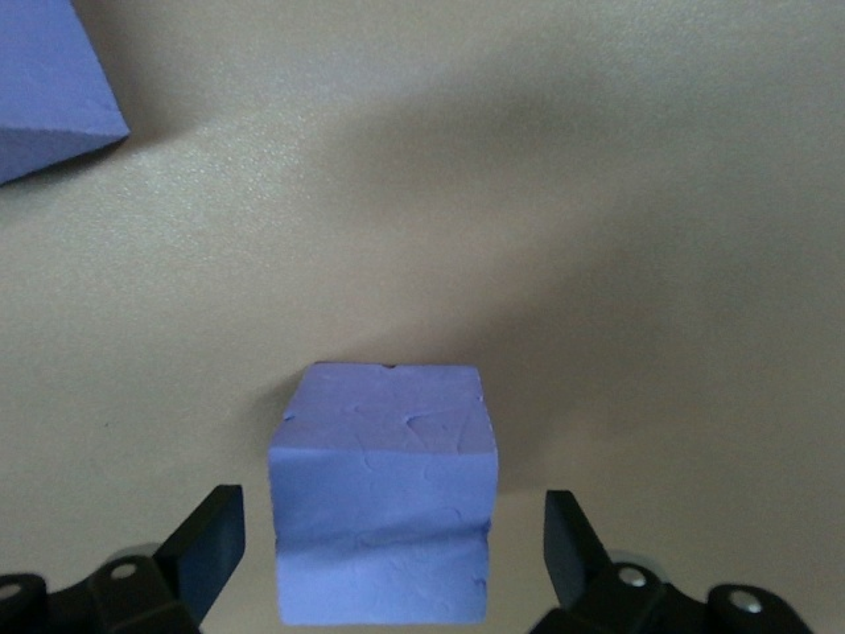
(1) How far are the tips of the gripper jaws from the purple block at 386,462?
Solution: ~4.1 centimeters
